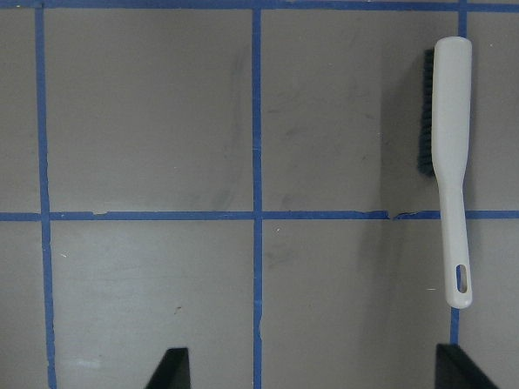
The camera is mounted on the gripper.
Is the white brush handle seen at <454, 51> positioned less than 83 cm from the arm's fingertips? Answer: Yes.
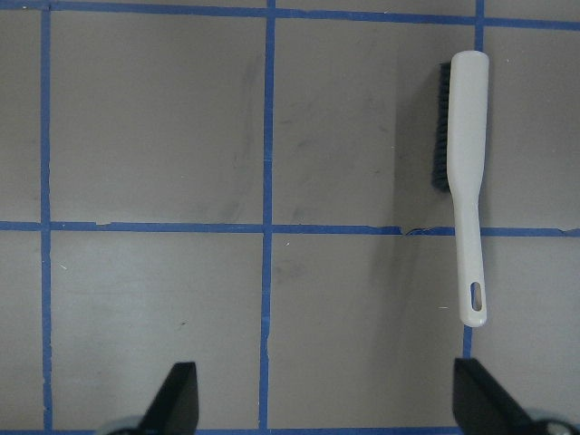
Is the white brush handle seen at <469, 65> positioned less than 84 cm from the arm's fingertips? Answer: Yes.
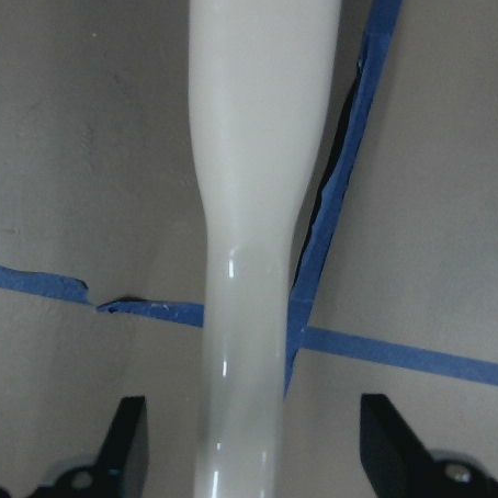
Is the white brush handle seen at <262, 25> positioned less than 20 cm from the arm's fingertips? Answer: Yes.
